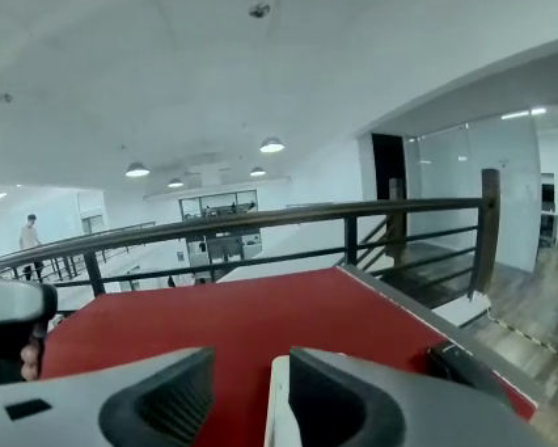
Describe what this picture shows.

A gripper is held over a flat surface beside a railing, overlooking a bright indoor space with white walls, hanging lamps and a person standing in the distance.

Verify: the spot at (130, 109) has smaller depth from the camera than the spot at (282, 215). Write 1 for yes and 0 for no.

0

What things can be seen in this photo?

Red surface, railings, ceiling lamps, a person, gripper jaws

dist the spot at (364, 222) to the black railing located at (351, 244)? (in meters) A rough figure will do. Use a full sentence.

Going straight from the spot at (364, 222) to the black railing located at (351, 244) covers 2.0 m.

Need depth of the black railing located at (351, 244) from the camera. (in meters) A rough figure will do. Use a full sentence.

Judging by eye, the black railing located at (351, 244) is 1.1 m from the camera.

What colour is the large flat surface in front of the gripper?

The surface is red.

